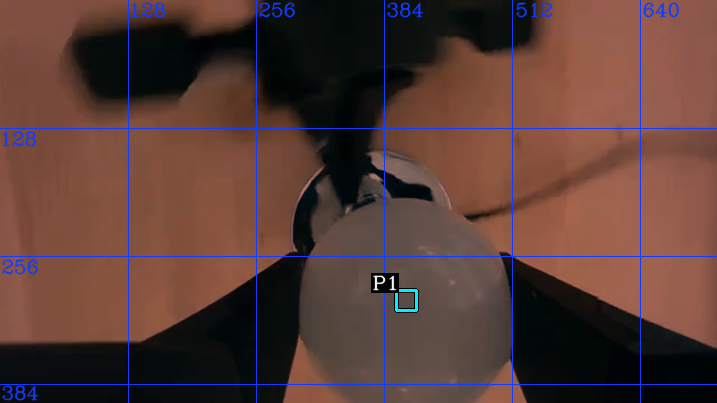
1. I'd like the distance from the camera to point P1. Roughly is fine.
8cm
